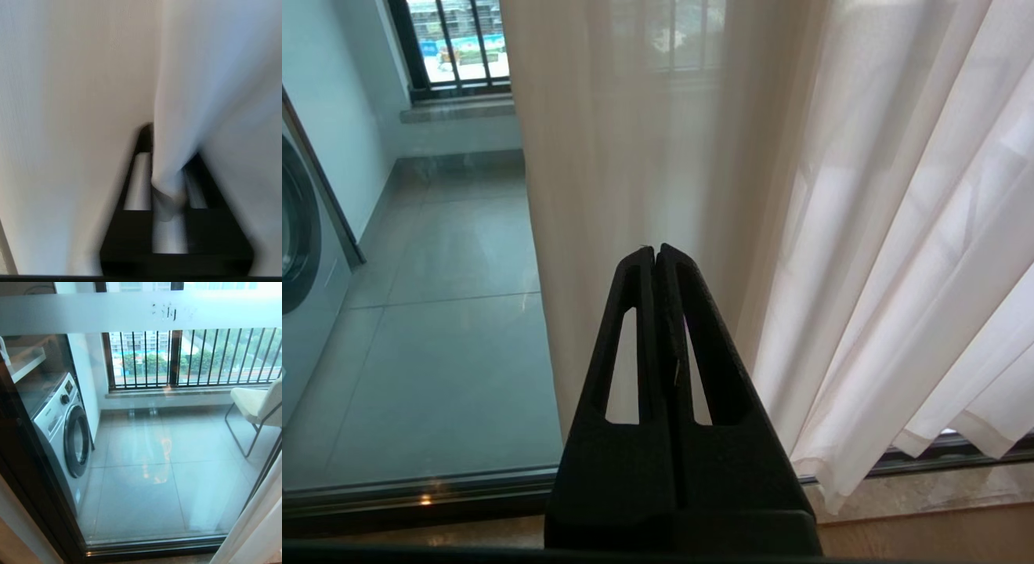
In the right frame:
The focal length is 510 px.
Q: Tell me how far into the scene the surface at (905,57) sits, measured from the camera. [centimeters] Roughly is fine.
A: 46 centimeters
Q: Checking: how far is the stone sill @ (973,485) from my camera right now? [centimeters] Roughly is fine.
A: 106 centimeters
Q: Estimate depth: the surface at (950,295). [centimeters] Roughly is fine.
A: 66 centimeters
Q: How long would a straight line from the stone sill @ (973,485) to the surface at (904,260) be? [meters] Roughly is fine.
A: 0.71 meters
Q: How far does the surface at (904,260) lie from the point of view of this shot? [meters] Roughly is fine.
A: 0.62 meters
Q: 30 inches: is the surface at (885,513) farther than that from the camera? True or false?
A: true
